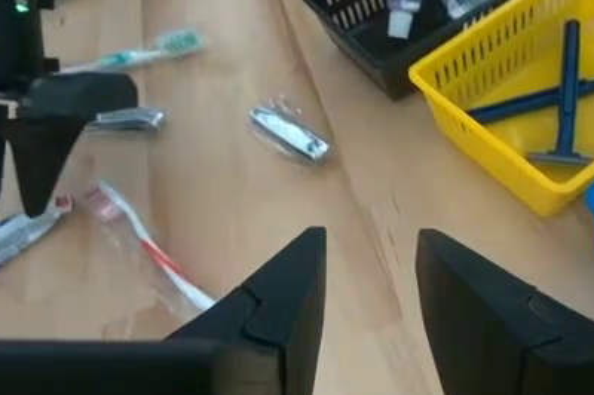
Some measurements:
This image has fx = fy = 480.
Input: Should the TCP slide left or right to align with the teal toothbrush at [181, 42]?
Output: left
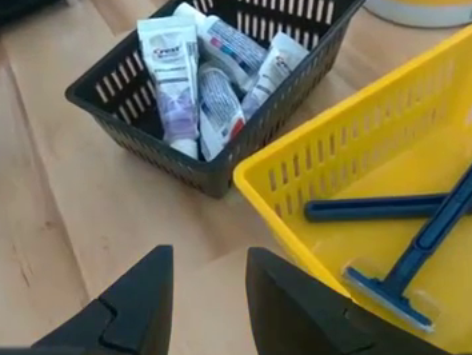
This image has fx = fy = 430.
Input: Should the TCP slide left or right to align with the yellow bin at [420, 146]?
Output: right
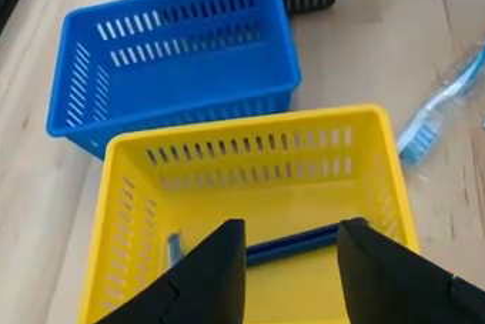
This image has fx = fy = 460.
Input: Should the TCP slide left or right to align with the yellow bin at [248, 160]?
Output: left
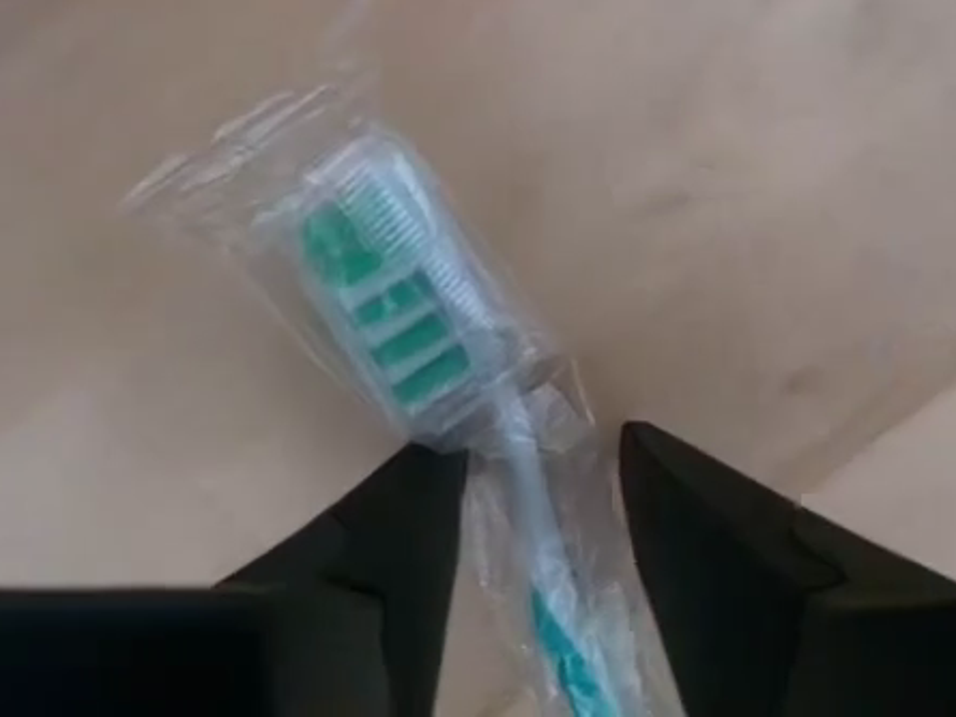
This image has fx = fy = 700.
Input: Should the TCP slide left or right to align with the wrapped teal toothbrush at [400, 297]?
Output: left
